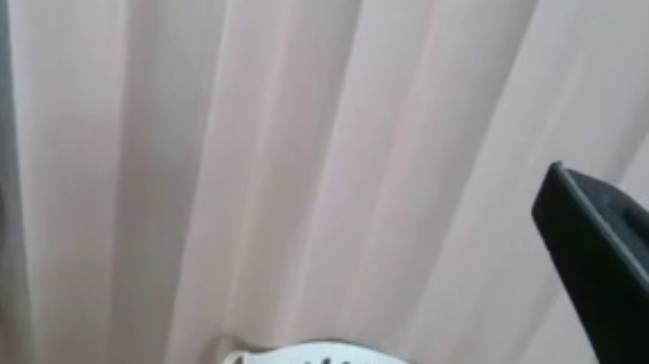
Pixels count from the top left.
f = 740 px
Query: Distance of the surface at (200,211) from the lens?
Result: 1.012 m
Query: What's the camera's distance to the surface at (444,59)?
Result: 0.862 m
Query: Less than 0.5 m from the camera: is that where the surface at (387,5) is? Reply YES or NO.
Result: NO
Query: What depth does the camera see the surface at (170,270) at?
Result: 1.077 m
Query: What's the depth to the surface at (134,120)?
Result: 0.898 m
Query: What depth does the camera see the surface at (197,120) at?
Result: 0.908 m
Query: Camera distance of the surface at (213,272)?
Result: 1.087 m
